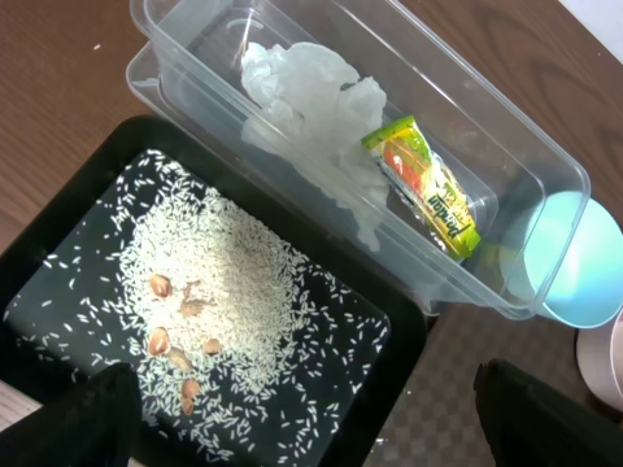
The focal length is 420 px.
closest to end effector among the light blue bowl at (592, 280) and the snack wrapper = the snack wrapper
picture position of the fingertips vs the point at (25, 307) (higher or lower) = lower
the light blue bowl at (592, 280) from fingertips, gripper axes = 27.3 cm to the right / 14.2 cm down / 26.7 cm forward
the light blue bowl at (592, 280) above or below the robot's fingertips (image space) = above
